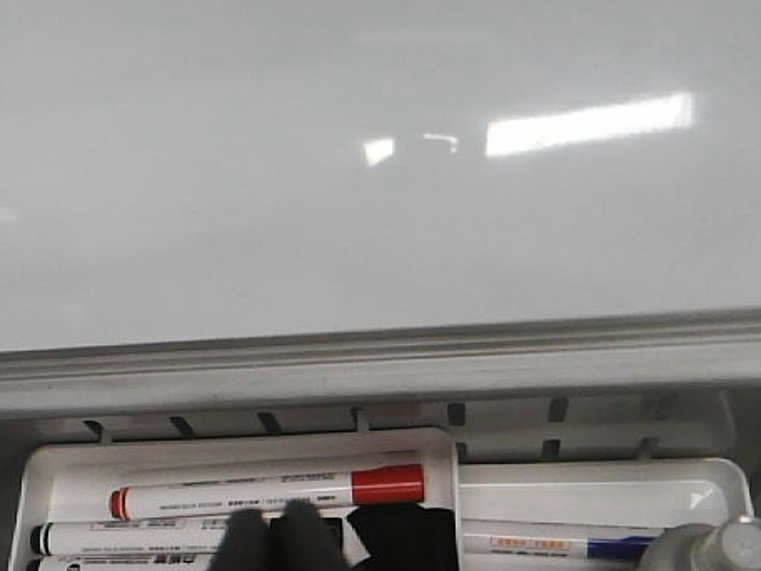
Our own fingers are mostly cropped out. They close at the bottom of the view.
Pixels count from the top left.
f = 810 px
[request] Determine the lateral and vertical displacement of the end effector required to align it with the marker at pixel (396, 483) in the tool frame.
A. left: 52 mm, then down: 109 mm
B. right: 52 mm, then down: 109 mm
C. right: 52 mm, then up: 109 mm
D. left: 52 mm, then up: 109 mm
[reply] B. right: 52 mm, then down: 109 mm
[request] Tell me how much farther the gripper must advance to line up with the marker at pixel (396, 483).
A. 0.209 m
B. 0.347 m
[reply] A. 0.209 m
